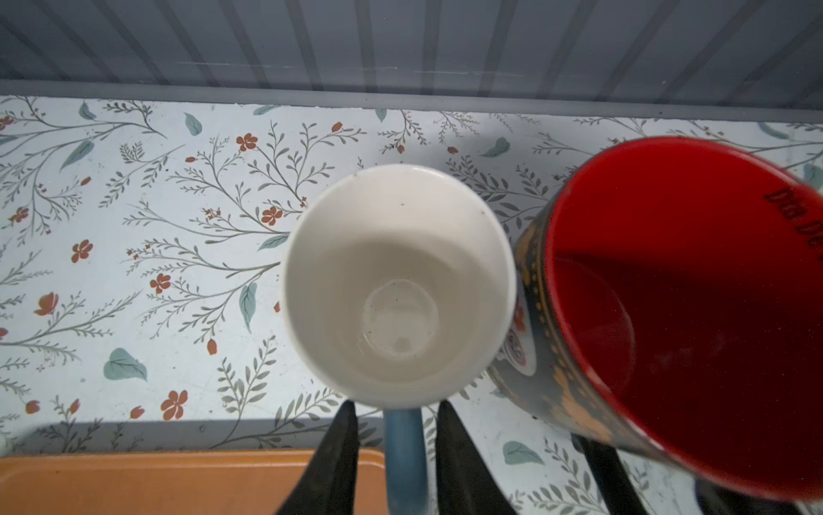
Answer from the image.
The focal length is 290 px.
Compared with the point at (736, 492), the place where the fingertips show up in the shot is higher.
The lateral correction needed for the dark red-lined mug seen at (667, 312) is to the right.
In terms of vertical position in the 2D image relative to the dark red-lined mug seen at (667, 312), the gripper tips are further down.
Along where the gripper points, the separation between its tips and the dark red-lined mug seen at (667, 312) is 62 millimetres.
